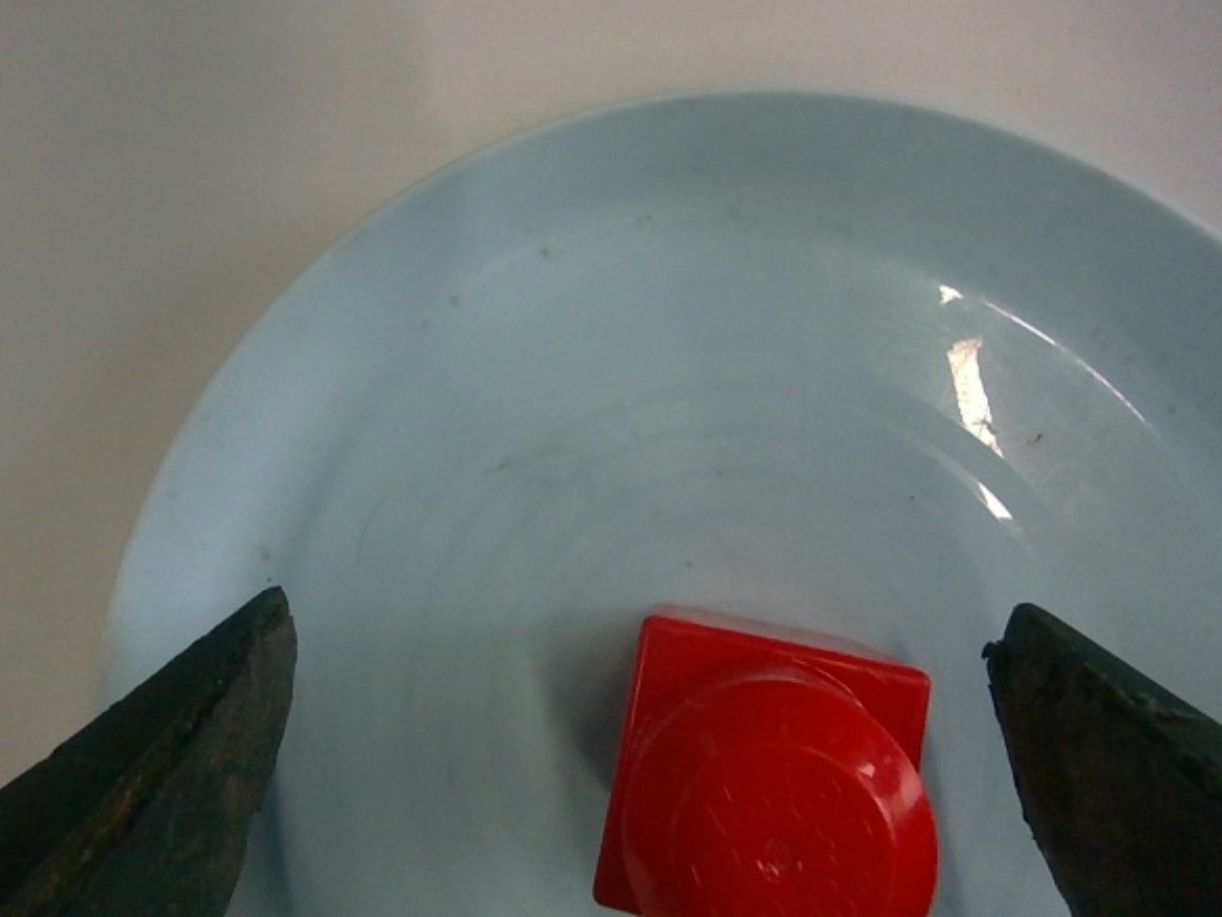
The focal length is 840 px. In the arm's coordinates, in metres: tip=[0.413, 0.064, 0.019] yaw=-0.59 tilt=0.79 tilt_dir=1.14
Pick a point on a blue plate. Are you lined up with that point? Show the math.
Blue plate: at (511, 436)
Going straight down, the gripper lands at: (646, 626)
Gap right in the image ≈ -0.022 m
Gap up in the image ≈ 0.029 m
Image right, in the arm's axes = (cos(yaw), sin(yaw)) = (cos(-0.59), sin(-0.59)) = (0.831, -0.556)
Image up, in the arm's axes = (-sin(yaw), cos(yaw)) = (0.556, 0.831)
Move = gap right × image right + gap up × image up = -0.022 × (0.831, -0.556) + 0.029 × (0.556, 0.831) = (-0.002, 0.036) m
Target = tip + move = (0.413, 0.064) + (-0.002, 0.036) = (0.411, 0.100) m
Length of the move = √((-0.002)² + 0.036²) = 0.036 m
Lined up (within 0.02 m)? 0.036 ≥ 0.02, so no
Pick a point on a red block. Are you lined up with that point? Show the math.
Red block: at (773, 792)
Going straight down, the gripper lands at: (646, 626)
Gap right in the image ≈ 0.014 m
Gap up in the image ≈ -0.016 m
Image right, in the arm's axes = (cos(yaw), sin(yaw)) = (cos(-0.59), sin(-0.59)) = (0.831, -0.556)
Image up, in the arm's axes = (-sin(yaw), cos(yaw)) = (0.556, 0.831)
Move = gap right × image right + gap up × image up = 0.014 × (0.831, -0.556) + (-0.016) × (0.556, 0.831) = (0.003, -0.021) m
Target = tip + move = (0.413, 0.064) + (0.003, -0.021) = (0.416, 0.043) m
Length of the move = √(0.003² + (-0.021)²) = 0.021 m
Lined up (within 0.02 m)? 0.021 ≥ 0.02, so no
